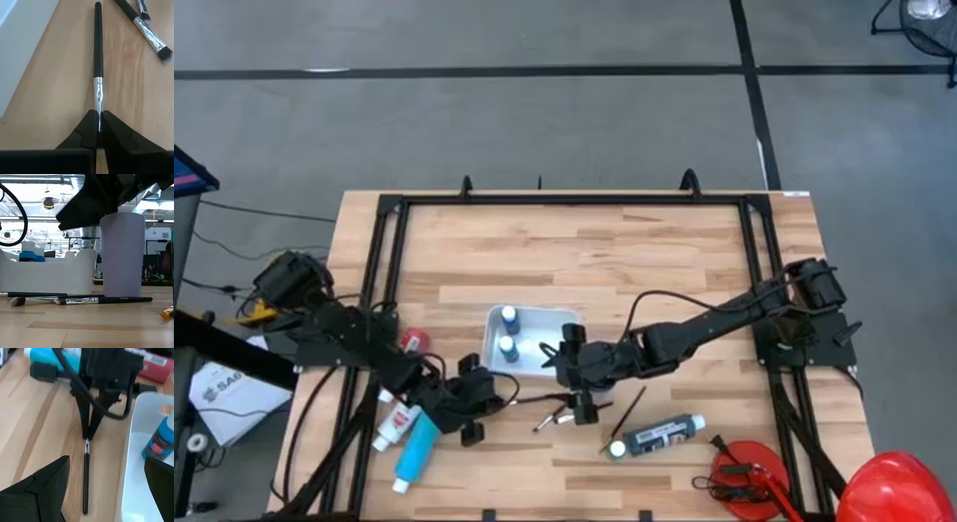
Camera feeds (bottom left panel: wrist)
The gripper tips — how far from the handle located at column 85, row 483? No need to be exact.

12 cm

